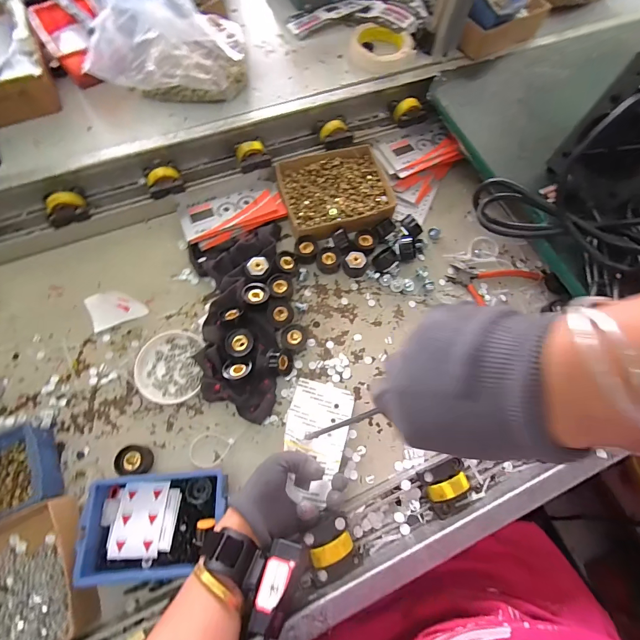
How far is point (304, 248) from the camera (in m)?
0.521
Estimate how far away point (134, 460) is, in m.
0.402
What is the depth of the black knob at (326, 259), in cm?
52.6
